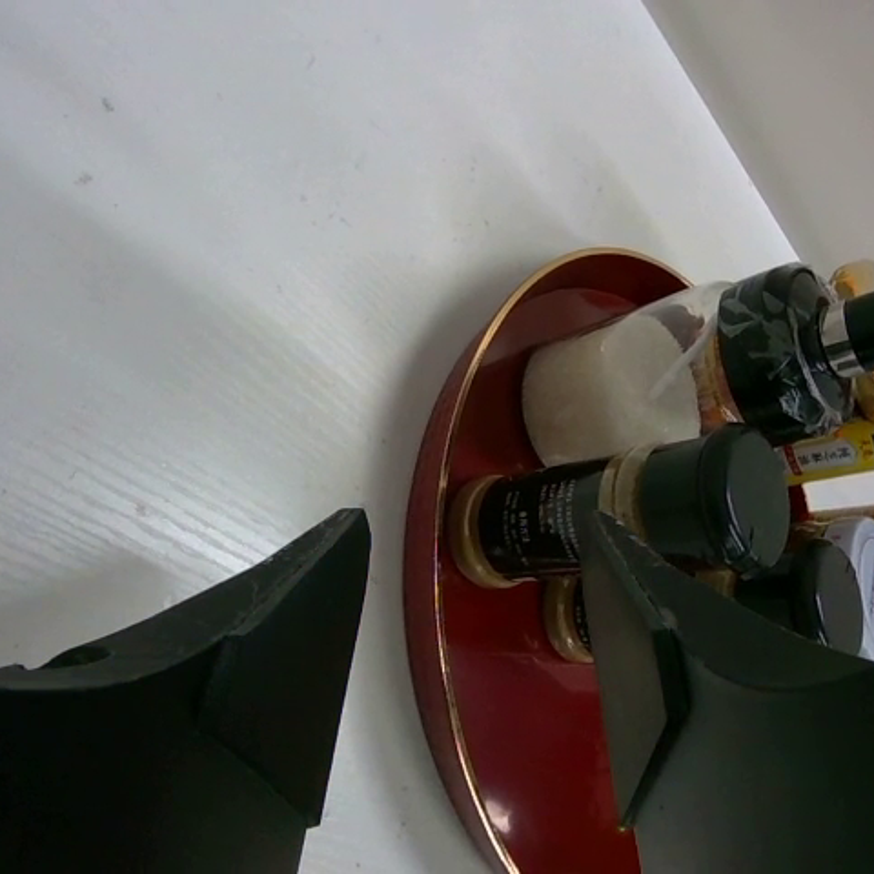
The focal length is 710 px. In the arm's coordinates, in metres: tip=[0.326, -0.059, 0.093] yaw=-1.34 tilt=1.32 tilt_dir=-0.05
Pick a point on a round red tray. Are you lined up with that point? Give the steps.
Round red tray: at (510, 711)
Going straight down, the gripper lands at: (274, 564)
Error right in the picture ≈ 0.096 m
Error up in the picture ≈ -0.042 m
Picture right, in the arm's axes = (cos(yaw), sin(yaw)) = (cos(-1.34), sin(-1.34)) = (0.229, -0.973)
Picture up, in the arm's axes = (-sin(yaw), cos(yaw)) = (0.973, 0.229)
Move = error right * picture right + error up * picture up = 0.096 * (0.229, -0.973) + (-0.042) * (0.973, 0.229) = (-0.019, -0.103) m
New position = tip + move = (0.326, -0.059) + (-0.019, -0.103) = (0.307, -0.162) m
Length of the move = sqrt((-0.019)^2 + (-0.103)^2) = 0.105 m
Lined up (within 0.02 m)? 0.105 >= 0.02, so no
